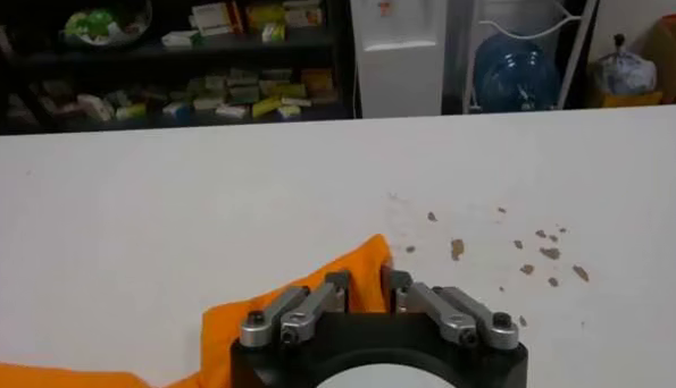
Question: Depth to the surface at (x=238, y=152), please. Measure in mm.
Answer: Roughly 319 mm.

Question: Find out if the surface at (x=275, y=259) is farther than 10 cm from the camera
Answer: Yes.

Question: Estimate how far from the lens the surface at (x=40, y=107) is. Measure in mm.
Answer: Roughly 1636 mm.

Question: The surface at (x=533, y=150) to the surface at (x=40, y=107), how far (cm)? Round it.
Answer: Roughly 201 cm.

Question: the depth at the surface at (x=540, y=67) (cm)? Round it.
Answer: Roughly 127 cm.

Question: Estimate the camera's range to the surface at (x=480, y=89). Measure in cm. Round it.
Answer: Roughly 137 cm.

